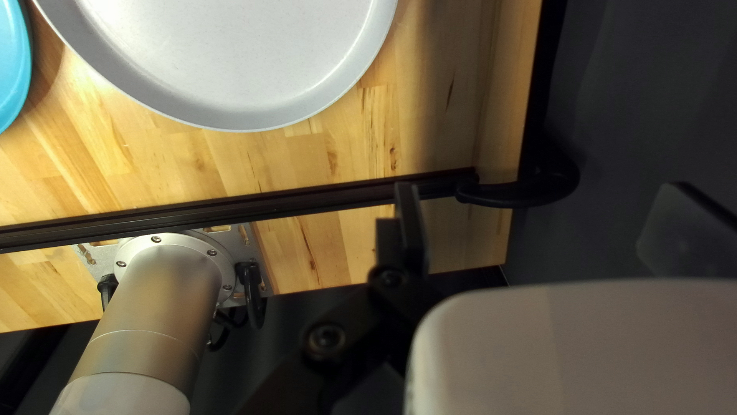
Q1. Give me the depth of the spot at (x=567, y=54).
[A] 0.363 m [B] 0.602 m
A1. A

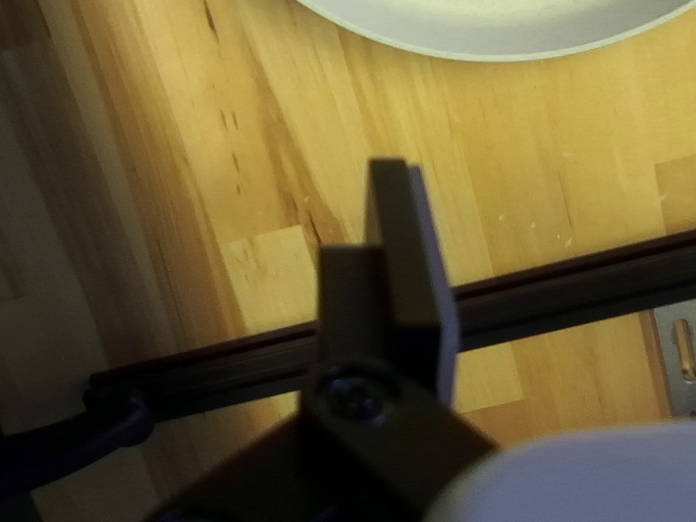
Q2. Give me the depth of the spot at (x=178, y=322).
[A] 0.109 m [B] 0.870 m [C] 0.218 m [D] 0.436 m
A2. D

